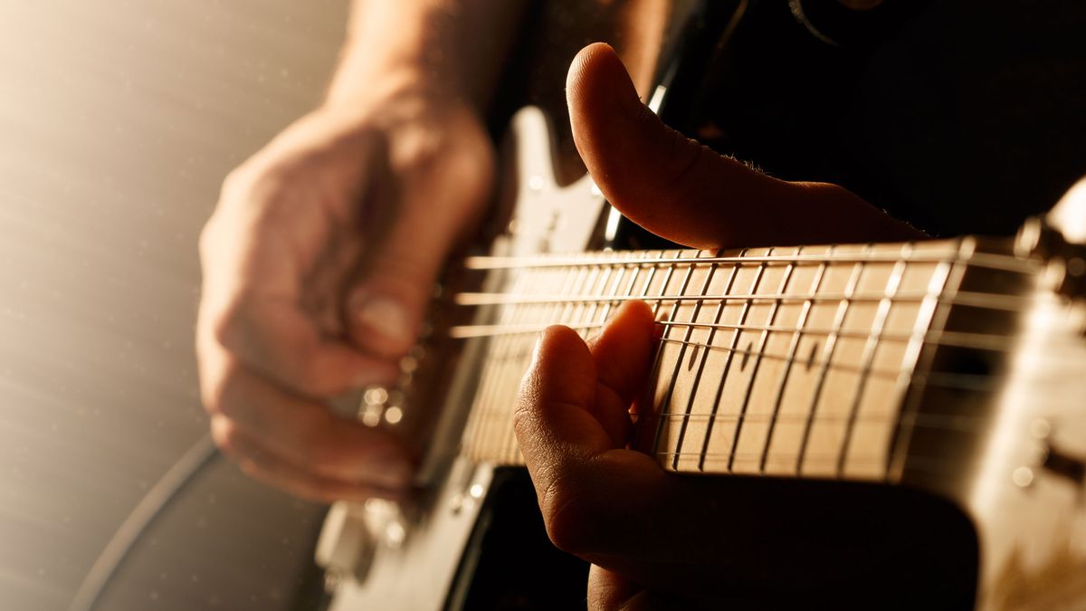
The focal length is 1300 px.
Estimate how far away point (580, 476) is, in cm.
32.5
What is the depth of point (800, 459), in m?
0.265
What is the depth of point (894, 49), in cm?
39.1
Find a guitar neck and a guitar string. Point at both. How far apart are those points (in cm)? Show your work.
Guitar neck: at (743, 347), depth ≈ 29.4 cm
Guitar string: at (928, 338), depth ≈ 24.9 cm
Offset across the image ≈ 2.8 cm
Depth offset = 29.4 - 24.9 = 4.5 cm
Straight-line distance = √(offset across the image² + depth offset²) = √(2.8² + 4.5²) = 5.3 cm
